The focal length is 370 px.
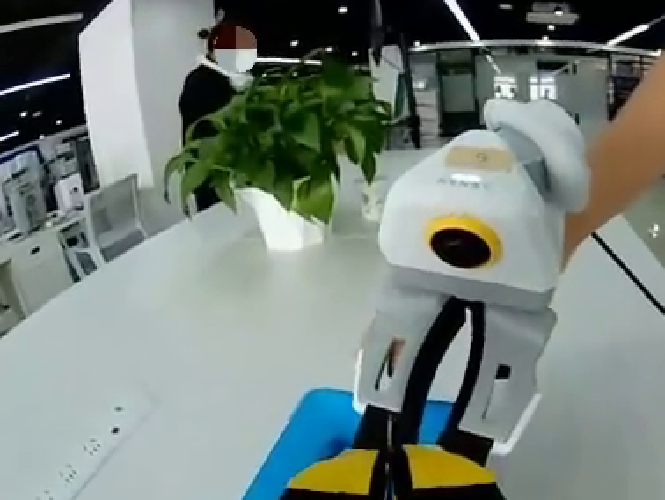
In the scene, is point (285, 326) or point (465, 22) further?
point (465, 22)

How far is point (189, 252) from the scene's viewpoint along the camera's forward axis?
796 millimetres

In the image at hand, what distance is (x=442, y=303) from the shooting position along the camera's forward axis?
166mm

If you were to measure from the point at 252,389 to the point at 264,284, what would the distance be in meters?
0.239

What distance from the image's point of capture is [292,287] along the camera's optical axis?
53.2 centimetres

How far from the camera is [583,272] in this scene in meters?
0.415

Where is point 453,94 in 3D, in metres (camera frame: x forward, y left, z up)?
(5.272, -1.805, 2.491)

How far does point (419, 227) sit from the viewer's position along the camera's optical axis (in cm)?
13.3

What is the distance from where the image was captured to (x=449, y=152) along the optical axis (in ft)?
0.424

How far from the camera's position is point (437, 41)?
5039 millimetres

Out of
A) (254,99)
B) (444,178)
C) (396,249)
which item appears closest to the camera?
(444,178)

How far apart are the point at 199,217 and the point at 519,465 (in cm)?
111.1

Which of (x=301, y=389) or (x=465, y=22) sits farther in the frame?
(x=465, y=22)

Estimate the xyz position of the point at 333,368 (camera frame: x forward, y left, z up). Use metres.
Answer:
(0.348, 0.001, -0.114)

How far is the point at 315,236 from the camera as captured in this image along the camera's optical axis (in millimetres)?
679

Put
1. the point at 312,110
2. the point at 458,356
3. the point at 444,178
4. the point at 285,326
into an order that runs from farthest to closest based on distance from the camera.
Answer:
the point at 312,110, the point at 285,326, the point at 458,356, the point at 444,178

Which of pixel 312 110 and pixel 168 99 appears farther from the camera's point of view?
pixel 168 99

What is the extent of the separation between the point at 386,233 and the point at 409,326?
4.8cm

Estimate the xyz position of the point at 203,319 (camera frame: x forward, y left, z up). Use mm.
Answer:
(492, 183, -93)

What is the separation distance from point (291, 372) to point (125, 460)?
19.1 cm

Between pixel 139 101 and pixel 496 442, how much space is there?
3244 millimetres

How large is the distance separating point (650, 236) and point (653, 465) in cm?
290.3

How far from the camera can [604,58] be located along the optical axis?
402.8 cm
